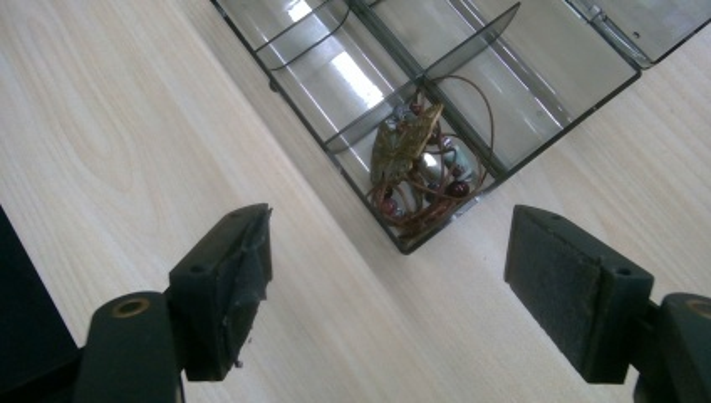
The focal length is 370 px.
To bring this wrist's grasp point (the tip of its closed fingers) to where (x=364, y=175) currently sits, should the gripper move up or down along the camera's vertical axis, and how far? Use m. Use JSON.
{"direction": "up", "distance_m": 0.020}

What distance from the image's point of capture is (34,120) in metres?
0.204

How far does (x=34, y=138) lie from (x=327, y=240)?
0.576ft

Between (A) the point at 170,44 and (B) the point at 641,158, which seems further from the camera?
(A) the point at 170,44

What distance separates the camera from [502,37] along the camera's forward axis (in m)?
0.197

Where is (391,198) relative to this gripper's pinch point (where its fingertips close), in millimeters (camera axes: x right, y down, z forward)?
(9, -8, 64)

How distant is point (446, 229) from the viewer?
0.183m

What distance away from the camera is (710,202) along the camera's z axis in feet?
0.595

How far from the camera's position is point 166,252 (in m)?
0.188

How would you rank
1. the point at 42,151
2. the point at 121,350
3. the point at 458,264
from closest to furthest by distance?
1. the point at 121,350
2. the point at 458,264
3. the point at 42,151

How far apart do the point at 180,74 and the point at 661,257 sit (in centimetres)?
26.9

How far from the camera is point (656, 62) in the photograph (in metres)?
0.186

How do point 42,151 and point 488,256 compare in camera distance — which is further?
point 42,151

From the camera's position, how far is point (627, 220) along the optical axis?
0.181m

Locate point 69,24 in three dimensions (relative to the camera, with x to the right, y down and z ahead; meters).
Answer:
(-0.168, -0.104, 0.213)

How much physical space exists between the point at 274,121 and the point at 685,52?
0.223 metres

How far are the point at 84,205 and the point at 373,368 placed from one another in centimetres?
17.4

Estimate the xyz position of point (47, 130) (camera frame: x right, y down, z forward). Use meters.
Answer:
(-0.172, -0.040, 0.203)

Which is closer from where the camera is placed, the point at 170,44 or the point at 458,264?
the point at 458,264

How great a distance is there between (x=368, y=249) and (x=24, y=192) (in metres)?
0.190

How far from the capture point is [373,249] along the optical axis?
0.183 m

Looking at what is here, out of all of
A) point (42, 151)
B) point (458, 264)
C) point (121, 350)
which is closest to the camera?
point (121, 350)

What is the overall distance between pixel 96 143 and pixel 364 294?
0.552ft

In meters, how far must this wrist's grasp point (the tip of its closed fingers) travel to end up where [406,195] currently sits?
0.070

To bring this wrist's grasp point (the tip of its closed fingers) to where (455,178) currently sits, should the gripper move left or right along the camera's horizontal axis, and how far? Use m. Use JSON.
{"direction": "right", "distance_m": 0.037}

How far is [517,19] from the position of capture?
0.198 metres

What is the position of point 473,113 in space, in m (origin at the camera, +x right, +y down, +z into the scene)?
(0.062, -0.046, 0.191)
